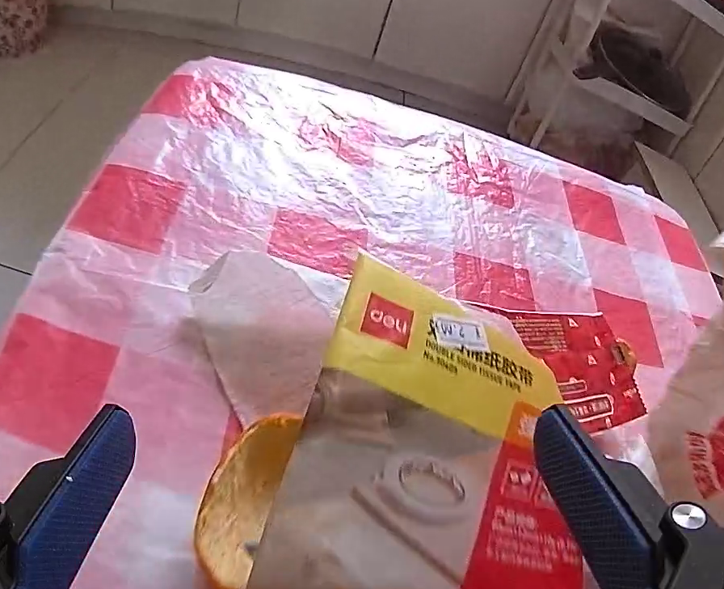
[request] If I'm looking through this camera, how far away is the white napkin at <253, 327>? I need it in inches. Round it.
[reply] 9 in
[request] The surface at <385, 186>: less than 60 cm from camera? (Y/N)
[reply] Y
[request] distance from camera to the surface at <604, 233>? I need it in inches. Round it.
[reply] 14 in
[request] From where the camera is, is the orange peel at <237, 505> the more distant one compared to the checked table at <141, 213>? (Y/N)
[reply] N
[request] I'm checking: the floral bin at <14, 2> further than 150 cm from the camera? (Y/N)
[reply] N
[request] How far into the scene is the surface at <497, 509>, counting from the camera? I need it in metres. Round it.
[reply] 0.13 m
